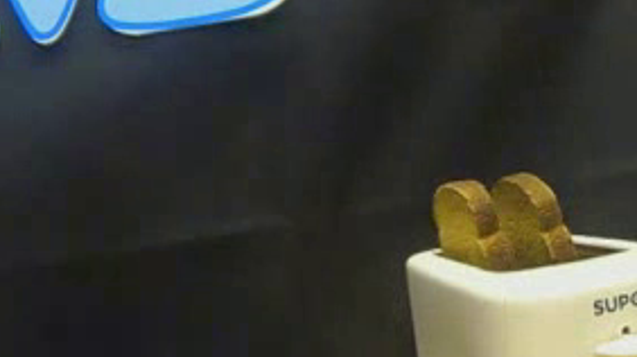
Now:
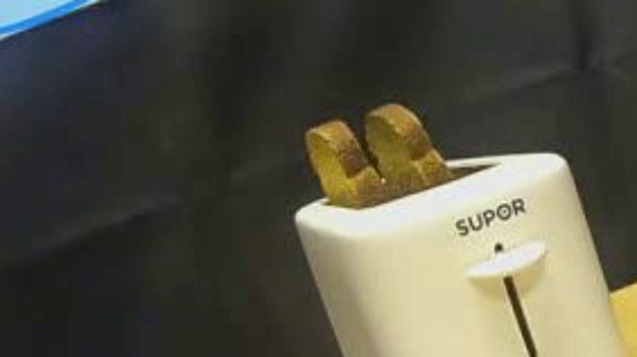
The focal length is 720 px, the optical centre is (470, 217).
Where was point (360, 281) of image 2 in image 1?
[483, 340]
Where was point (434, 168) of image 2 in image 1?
[561, 242]
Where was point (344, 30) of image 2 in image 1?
[476, 87]
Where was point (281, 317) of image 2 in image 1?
[368, 353]
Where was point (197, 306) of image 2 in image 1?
[284, 328]
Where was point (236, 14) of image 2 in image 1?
[379, 54]
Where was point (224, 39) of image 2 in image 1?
[364, 76]
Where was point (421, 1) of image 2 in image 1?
[555, 70]
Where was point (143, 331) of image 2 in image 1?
[225, 343]
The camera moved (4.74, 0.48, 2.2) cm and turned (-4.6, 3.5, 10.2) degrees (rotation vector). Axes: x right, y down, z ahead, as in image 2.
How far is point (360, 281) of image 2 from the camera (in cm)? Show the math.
Same point in image 1: (483, 340)
Lens distortion: too large to triangulate
Estimated depth ≈ 32.9 cm
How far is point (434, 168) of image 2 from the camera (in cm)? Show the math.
Same point in image 1: (561, 242)
Lens distortion: too large to triangulate
Estimated depth ≈ 40.4 cm
